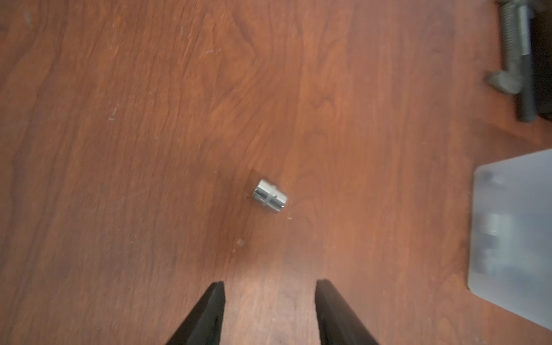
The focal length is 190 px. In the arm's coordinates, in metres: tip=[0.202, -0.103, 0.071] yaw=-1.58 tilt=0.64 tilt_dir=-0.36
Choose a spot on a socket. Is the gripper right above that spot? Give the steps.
Socket: pixel (270, 196)
Where the gripper would land: (253, 253)
Error right in the picture ≈ 0.010 m
Error up in the picture ≈ 0.042 m
Picture right, in the arm's axes = (cos(yaw), sin(yaw)) = (cos(-1.58), sin(-1.58)) = (-0.009, -1.000)
Picture up, in the arm's axes = (-sin(yaw), cos(yaw)) = (1.000, -0.009)
Move = error right · picture right + error up · picture up = 0.010 · (-0.009, -1.000) + 0.042 · (1.000, -0.009) = (0.042, -0.010) m
New position = tip + move = (0.202, -0.103) + (0.042, -0.010) = (0.244, -0.113) m
Length of the move = √(0.042² + (-0.010)²) = 0.043 m
Lined up (within 0.02 m)? 0.043 ≥ 0.02, so no
